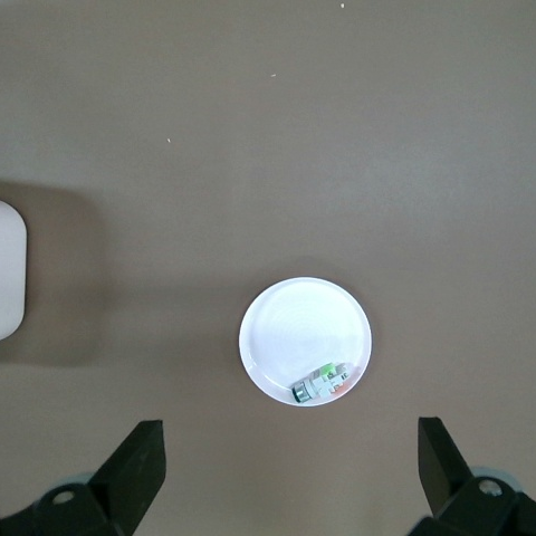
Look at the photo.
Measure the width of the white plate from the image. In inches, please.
7.1 inches.
